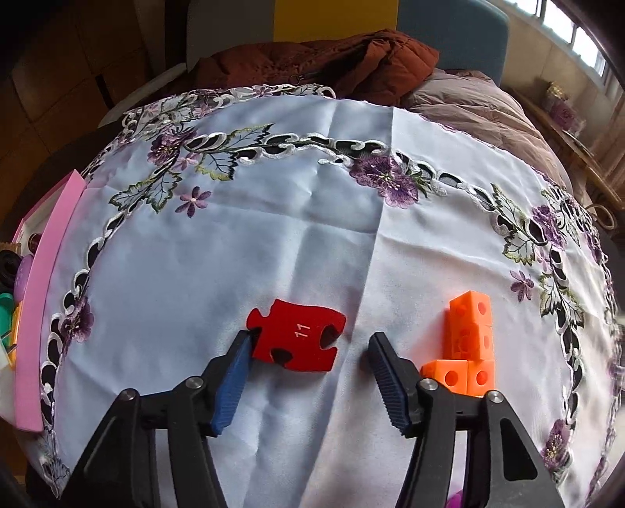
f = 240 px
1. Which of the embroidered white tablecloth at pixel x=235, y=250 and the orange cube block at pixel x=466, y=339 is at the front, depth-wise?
the orange cube block
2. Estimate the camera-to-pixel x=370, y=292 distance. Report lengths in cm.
13.2 cm
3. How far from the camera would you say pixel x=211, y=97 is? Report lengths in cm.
23.8 cm
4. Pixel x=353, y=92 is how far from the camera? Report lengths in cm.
36.7 cm
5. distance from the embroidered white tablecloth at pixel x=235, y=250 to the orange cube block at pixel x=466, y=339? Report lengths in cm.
14.4 cm
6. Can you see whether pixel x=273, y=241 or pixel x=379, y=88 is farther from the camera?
pixel x=379, y=88
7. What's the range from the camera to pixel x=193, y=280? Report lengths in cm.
13.3 cm
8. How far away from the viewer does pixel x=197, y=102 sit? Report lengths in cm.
23.8 cm
